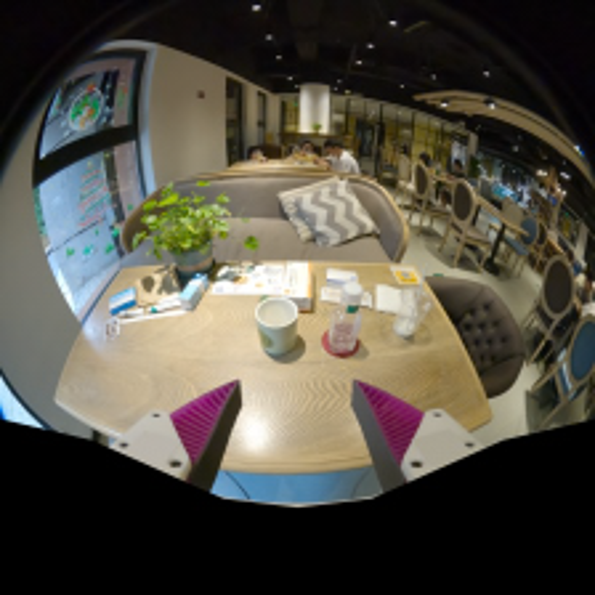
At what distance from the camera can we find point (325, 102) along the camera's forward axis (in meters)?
3.605

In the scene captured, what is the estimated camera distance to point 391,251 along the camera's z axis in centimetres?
125.4

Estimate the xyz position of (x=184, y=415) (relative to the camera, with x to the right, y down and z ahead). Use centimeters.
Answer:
(-5.9, 6.2, 9.9)

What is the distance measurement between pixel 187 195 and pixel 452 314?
182.3cm

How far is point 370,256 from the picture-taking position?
1.231 meters

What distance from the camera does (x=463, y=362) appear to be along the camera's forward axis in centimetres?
46.6

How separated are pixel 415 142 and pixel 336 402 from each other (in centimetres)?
686.5

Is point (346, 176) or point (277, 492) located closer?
point (277, 492)

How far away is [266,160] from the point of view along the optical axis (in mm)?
2823

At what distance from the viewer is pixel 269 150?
3.291m

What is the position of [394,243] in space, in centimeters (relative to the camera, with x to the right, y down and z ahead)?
(55.1, -30.7, 122.5)

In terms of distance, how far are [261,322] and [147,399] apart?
307mm

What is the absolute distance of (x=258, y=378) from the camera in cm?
44.8

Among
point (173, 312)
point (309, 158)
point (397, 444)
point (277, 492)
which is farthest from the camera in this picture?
point (309, 158)

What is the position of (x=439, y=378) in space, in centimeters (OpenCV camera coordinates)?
(32.7, 18.9, 43.9)

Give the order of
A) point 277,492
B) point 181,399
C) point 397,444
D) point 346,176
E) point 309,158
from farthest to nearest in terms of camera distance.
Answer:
point 309,158
point 346,176
point 277,492
point 181,399
point 397,444

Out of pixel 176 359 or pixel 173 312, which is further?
pixel 173 312

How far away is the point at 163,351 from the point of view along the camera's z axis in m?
0.476

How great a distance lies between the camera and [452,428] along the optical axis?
0.250 ft

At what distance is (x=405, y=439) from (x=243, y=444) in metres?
0.354

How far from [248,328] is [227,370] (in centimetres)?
12.6

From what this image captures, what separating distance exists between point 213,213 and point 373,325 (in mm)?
524

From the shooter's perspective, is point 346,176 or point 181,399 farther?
point 346,176
